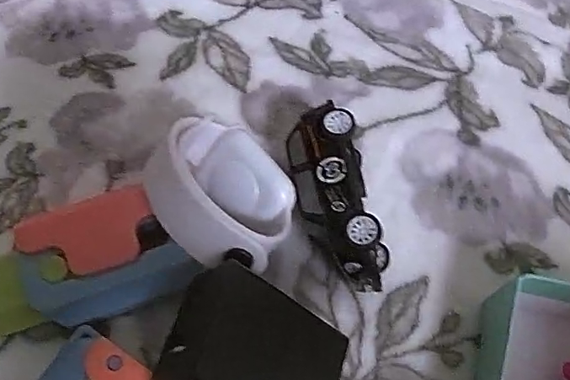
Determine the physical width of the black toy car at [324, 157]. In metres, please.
Approx. 0.025m
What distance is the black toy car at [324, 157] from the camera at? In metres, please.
Approx. 0.184m
